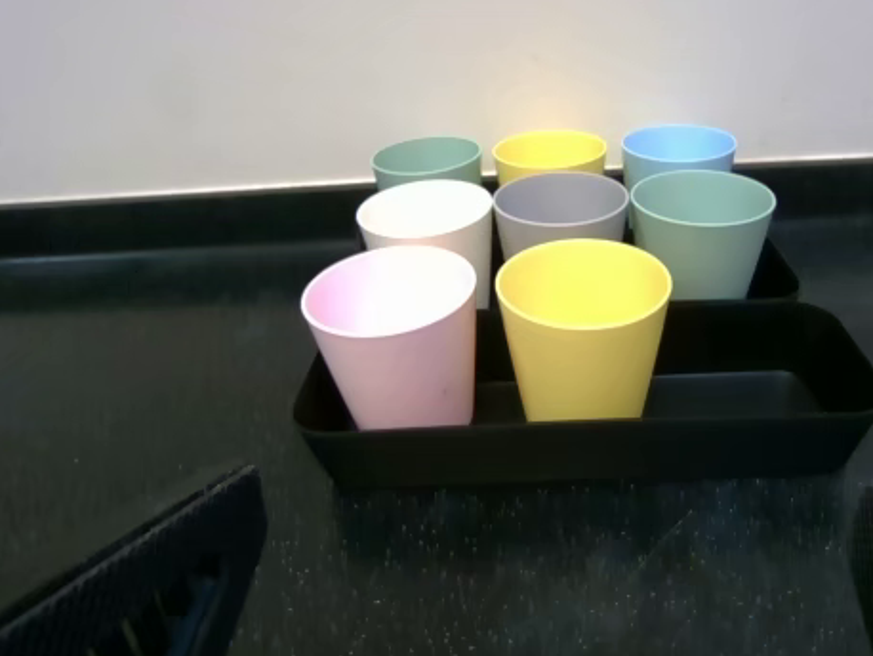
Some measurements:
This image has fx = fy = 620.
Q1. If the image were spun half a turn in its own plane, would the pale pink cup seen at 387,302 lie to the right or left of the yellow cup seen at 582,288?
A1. right

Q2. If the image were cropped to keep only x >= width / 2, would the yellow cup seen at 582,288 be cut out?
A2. no

